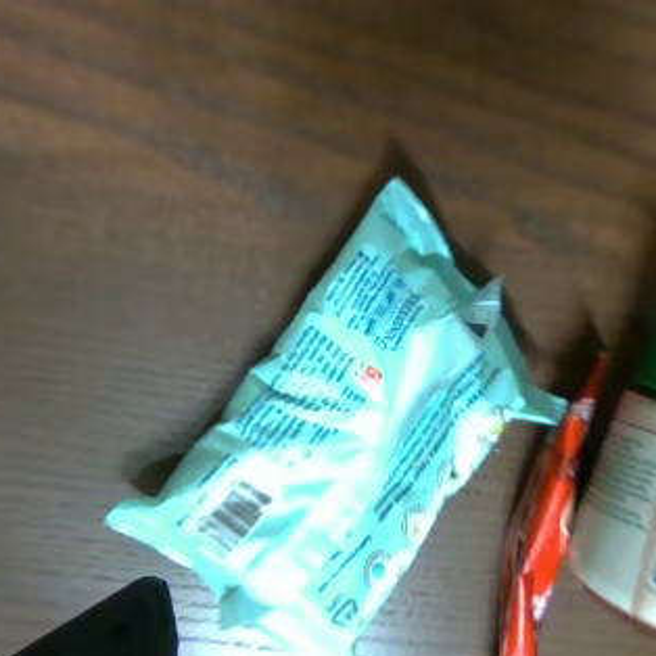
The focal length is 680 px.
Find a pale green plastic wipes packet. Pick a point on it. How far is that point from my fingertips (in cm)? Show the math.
Where the fingertips would meet: at (420, 617), depth ≈ 9.5 cm
Pale green plastic wipes packet: at (312, 483), depth ≈ 19.4 cm
Ahead = object depth − fingertip depth = 19.4 − 9.5 = 9.9 cm
Right of the fingertips ≈ -3.2 cm
Down from the fingertips ≈ -0.3 cm
Straight-line distance = √(ahead² + right² + down²) = √(9.9² + (-3.2)² + (-0.3)²) = 10.4 cm
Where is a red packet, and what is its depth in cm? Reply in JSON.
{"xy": [540, 525], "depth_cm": 20.9}
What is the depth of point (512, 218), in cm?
21.1
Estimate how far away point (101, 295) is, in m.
0.197
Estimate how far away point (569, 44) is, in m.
0.204
